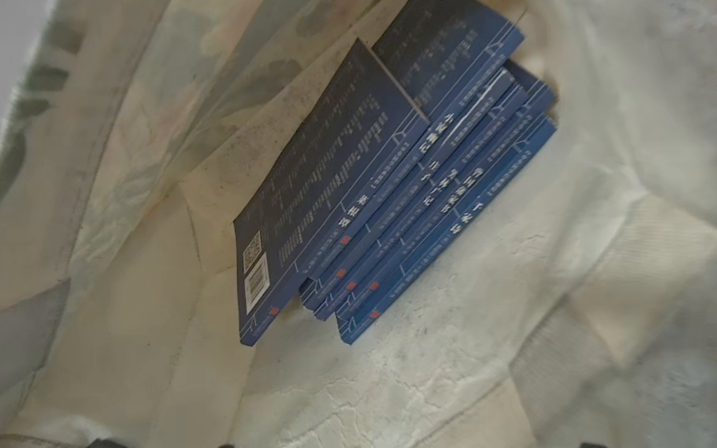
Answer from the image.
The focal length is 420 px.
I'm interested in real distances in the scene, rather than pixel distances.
**Question:** From the point at (x=426, y=16), how far is the point at (x=494, y=359)? Reply in plain English.
**Answer:** The point at (x=426, y=16) and the point at (x=494, y=359) are 0.206 m apart.

**Question:** Along the viewing direction, how far away is the point at (x=688, y=438)? Reply in plain English.
**Answer:** From the viewpoint of this photo, the point at (x=688, y=438) is 0.159 m away.

**Question:** please estimate depth for the point at (x=702, y=409)
Reply in plain English.
**Answer:** Seen from the camera, the point at (x=702, y=409) lies at a depth of 0.158 m.

**Question:** Compared with the point at (x=426, y=16), is the point at (x=494, y=359) closer to the camera? (yes/no)
**Answer:** Yes

**Question:** Looking at this photo, what's the depth of the point at (x=456, y=396)? Reply in plain English.
**Answer:** The camera sees the point at (x=456, y=396) at a depth of 0.177 m.

**Question:** I'd like the distance from the camera to the point at (x=337, y=135). Reply in plain English.
**Answer:** From where the picture was taken, the point at (x=337, y=135) is about 0.284 m away.

**Question:** I want to know how far the point at (x=384, y=20) is from the camera. Reply in plain English.
**Answer:** In camera coordinates, the point at (x=384, y=20) has a depth of 0.295 m.

**Question:** Now find how far the point at (x=384, y=20) is from the point at (x=456, y=396). Reply in plain English.
**Answer:** The estimated distance from the point at (x=384, y=20) to the point at (x=456, y=396) is 0.236 m.

